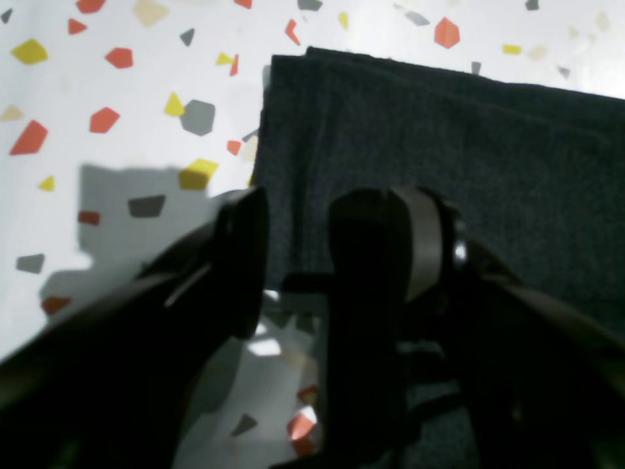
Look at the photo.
what is distance of the T-shirt at (499, 176) to the camera
Answer in cm. Digits only. Answer: 14.0
Looking at this photo, what's the depth of point (193, 256) in cm? Digits only. Answer: 8.2
distance the T-shirt at (499, 176) and point (435, 167)
Answer in cm. Digits only. Answer: 2.8
Which object lies further away from the lens, point (288, 444) or point (256, 97)? Answer: point (256, 97)
What's the camera's distance to point (582, 271) in cm? Digits only. Answer: 13.4
I'd like the distance from the camera to point (435, 167). Answer in cm. Digits only. Answer: 13.7
What's the camera depth reading for point (573, 240) in cm? Digits only. Answer: 13.7
camera to point (451, 25) distance pls
Answer in cm. Digits only. Answer: 15.4
